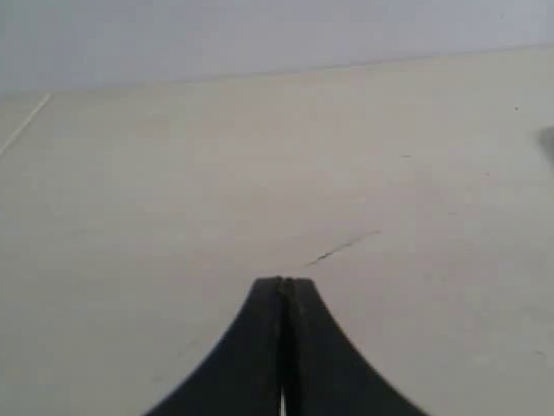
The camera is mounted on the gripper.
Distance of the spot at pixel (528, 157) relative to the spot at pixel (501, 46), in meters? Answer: 0.265
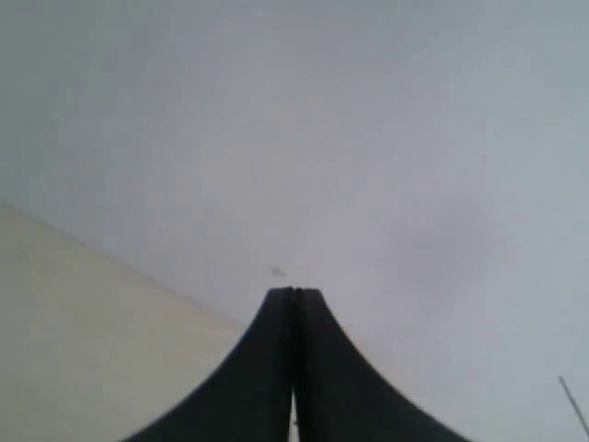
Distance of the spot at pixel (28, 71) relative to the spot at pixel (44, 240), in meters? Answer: 0.235
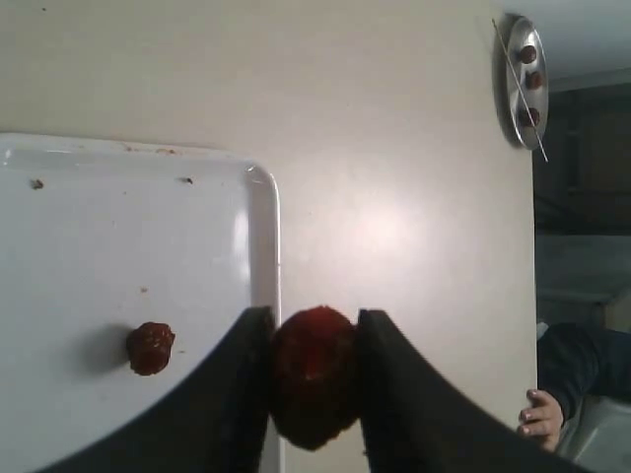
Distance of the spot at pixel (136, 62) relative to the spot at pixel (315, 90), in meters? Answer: 0.154
